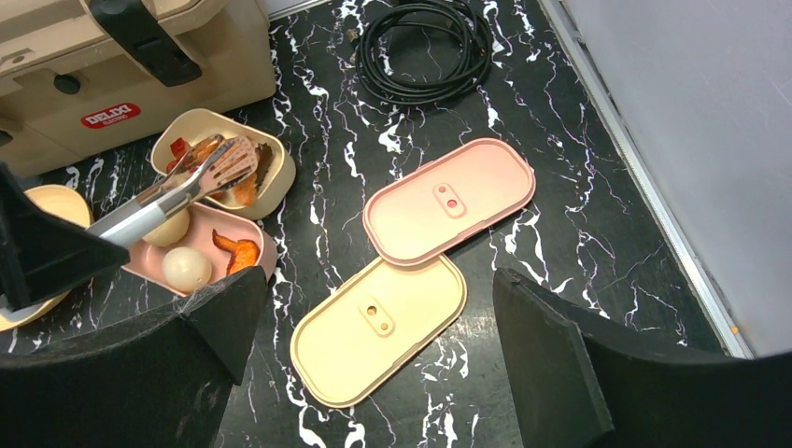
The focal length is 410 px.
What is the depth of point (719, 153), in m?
0.335
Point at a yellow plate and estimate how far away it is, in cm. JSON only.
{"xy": [56, 198], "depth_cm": 55.0}
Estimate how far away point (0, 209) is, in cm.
24.5
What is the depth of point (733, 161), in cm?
32.3
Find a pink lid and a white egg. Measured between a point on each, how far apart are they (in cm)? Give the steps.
Pink lid: at (471, 187), depth ≈ 44.2 cm
White egg: at (185, 263), depth ≈ 43.6 cm
Difference in the image plane ≈ 32.1 cm
Depth difference = 44.2 − 43.6 = 0.6 cm
Straight-line distance = √(difference in the image plane² + depth difference²) = √(32.1² + 0.6²) = 32.1 cm
